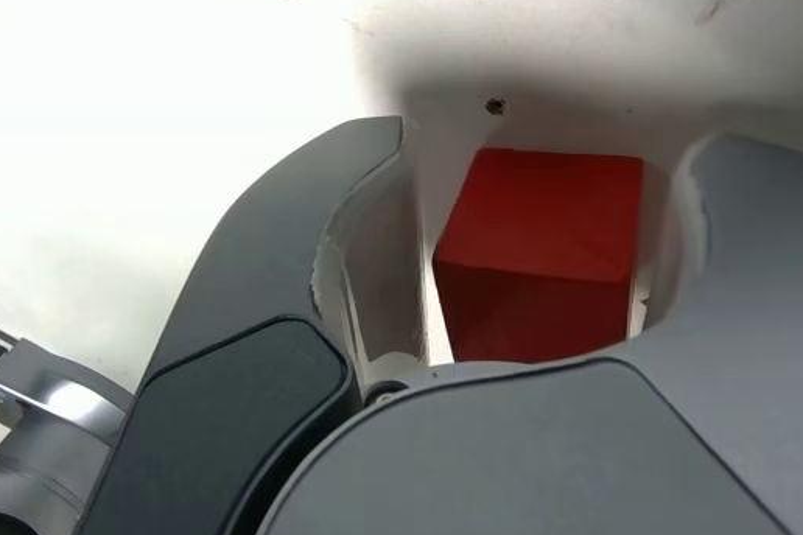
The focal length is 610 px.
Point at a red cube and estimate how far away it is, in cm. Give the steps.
Location: (542, 254)
Opposite edges: (437, 251), (635, 264)
Apparent span = √((635 - 437)² + (264 - 251)²) = 198 px
Actual span ≈ 3.9 cm
Depth = focal length · actual span / apparent span = 610 · 3.9 / 198 = 12.0 cm
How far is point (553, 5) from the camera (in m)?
0.127
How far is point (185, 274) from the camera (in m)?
0.254
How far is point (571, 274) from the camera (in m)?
0.115
